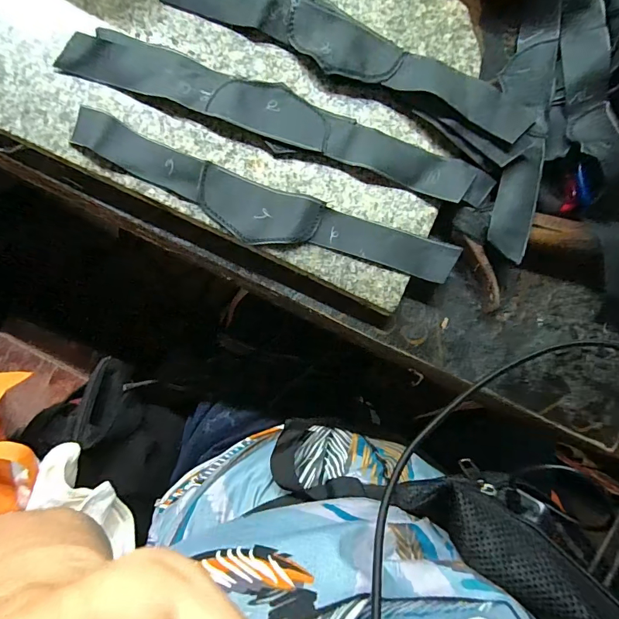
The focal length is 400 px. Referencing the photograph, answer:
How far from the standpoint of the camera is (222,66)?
30.3 centimetres

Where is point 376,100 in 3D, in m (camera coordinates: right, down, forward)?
(0.052, -0.161, 0.310)

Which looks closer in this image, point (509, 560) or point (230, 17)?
point (509, 560)

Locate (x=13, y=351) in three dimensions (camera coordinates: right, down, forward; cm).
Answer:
(-36.3, 5.2, 49.0)

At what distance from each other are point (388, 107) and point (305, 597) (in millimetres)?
330

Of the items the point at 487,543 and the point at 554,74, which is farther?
the point at 554,74

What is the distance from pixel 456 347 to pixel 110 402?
0.351 meters

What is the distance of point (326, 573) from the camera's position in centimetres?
22.4

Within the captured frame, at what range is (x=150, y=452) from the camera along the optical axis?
430 mm

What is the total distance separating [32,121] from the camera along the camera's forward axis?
0.943ft

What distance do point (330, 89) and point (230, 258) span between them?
15.1 centimetres

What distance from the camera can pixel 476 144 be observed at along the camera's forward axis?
0.293 meters

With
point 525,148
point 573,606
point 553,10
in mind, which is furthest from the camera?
point 553,10

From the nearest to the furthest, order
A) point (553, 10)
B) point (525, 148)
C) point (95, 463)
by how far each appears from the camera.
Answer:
point (525, 148) < point (553, 10) < point (95, 463)

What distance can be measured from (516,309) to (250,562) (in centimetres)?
25.7

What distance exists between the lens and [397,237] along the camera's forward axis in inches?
11.51

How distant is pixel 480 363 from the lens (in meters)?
0.305

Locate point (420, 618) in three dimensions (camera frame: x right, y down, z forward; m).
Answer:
(0.059, 0.163, 0.212)

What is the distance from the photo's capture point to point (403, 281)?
0.293 metres

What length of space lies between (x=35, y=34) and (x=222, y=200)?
19.0cm

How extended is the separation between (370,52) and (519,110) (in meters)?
0.117

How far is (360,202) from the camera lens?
0.299 m

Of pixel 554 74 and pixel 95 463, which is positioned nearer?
pixel 554 74
